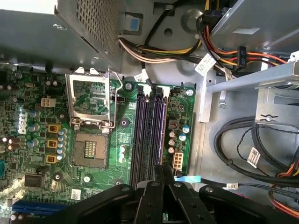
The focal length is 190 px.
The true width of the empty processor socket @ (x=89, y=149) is 4.0cm.
